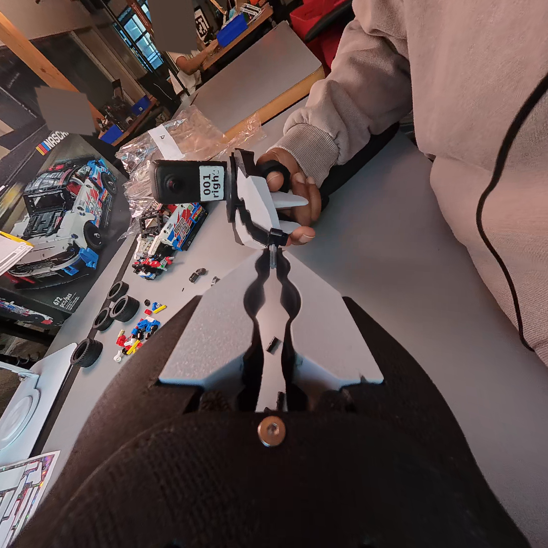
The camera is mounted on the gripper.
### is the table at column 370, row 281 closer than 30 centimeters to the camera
Yes.

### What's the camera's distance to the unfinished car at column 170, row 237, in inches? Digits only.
16.4

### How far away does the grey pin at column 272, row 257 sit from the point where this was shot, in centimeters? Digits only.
13.9

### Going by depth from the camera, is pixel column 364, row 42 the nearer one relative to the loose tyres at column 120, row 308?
Yes.

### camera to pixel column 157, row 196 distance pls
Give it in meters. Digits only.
0.246

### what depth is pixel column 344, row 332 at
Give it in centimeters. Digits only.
7.9

